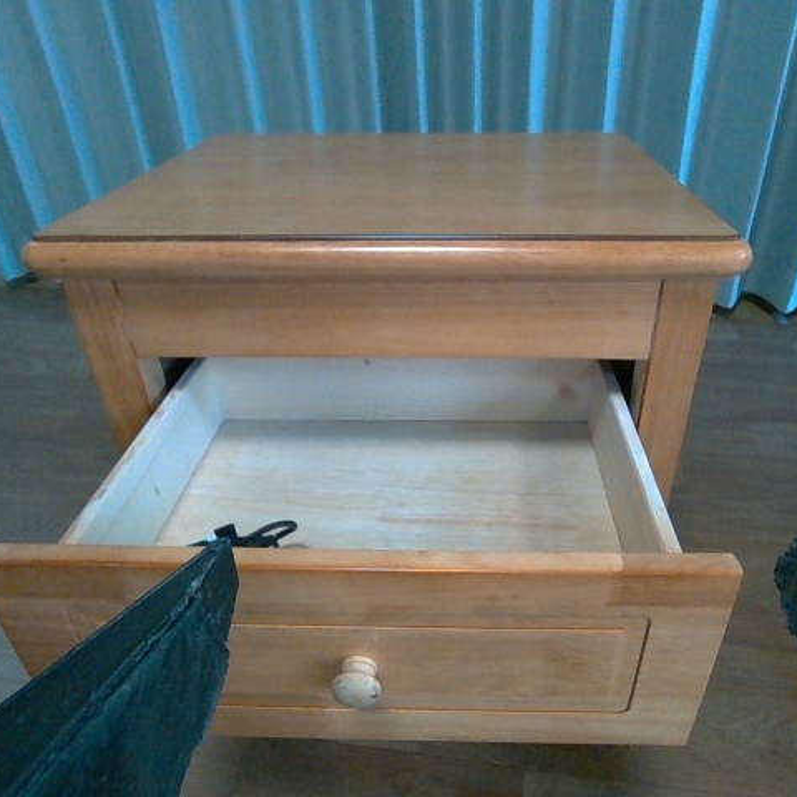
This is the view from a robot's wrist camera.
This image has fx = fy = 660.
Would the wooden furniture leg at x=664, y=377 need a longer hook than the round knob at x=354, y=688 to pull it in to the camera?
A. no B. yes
B
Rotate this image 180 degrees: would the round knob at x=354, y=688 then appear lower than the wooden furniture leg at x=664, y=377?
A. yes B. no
B
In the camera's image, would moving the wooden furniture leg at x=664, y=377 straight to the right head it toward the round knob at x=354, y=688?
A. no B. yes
A
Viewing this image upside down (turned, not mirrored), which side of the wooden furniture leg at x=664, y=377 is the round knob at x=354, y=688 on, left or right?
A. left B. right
B
